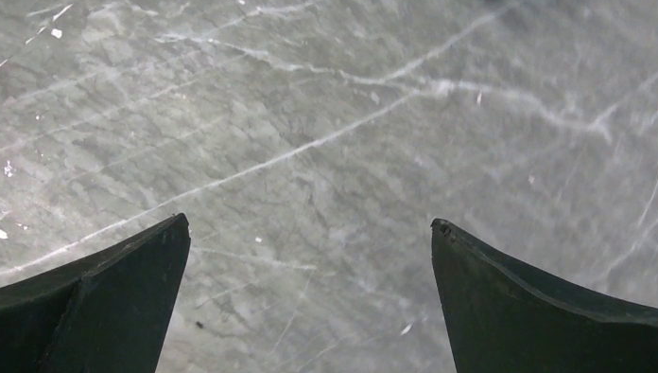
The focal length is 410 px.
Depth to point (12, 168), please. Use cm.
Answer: Approximately 27.4 cm.
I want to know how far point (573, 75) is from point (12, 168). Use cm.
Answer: Approximately 43.0 cm.
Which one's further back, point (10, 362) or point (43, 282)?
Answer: Point (43, 282).
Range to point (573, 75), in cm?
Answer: Approximately 33.6 cm.
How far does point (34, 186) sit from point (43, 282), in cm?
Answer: Approximately 23.7 cm.
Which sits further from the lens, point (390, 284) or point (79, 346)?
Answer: Point (390, 284).
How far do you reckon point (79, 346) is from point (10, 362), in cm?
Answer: Approximately 1.9 cm.
